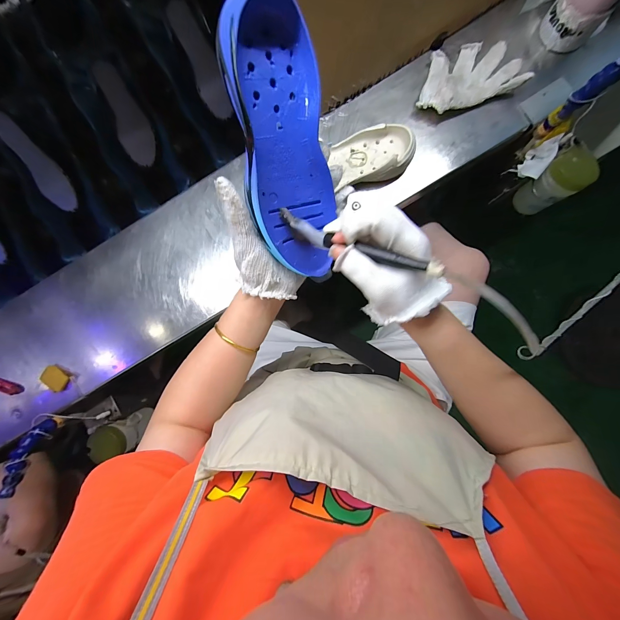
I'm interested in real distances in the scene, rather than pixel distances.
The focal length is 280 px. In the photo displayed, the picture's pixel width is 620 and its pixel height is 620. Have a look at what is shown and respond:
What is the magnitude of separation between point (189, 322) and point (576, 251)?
124.7cm

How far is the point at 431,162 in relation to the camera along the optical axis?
1.652 feet

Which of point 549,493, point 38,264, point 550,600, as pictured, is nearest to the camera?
point 550,600

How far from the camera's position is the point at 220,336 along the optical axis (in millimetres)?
327

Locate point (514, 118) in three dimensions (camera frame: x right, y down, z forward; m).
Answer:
(0.364, -0.340, 0.495)

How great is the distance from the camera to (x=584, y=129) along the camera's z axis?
0.768 metres

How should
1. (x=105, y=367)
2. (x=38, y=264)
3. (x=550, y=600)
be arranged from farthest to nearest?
(x=38, y=264), (x=105, y=367), (x=550, y=600)

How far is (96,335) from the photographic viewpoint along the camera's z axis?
54.7 centimetres

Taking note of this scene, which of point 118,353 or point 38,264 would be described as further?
point 38,264

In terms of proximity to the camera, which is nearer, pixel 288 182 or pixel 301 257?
pixel 288 182

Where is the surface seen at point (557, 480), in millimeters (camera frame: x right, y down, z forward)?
(203, 140, 229)

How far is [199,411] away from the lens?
1.005 ft

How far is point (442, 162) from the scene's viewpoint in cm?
50.0

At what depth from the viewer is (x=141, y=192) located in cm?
58.5

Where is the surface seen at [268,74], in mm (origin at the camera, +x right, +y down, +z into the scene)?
(-35, -197, 233)

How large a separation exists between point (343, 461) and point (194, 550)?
0.103 m

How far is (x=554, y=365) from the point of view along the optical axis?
1.157 metres

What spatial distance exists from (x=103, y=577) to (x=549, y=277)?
57.19 inches

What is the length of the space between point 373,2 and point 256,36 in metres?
0.305

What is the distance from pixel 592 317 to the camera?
43.46 inches

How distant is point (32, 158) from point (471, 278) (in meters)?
0.919

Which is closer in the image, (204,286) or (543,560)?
(543,560)

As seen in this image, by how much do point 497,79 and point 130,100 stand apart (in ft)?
2.257
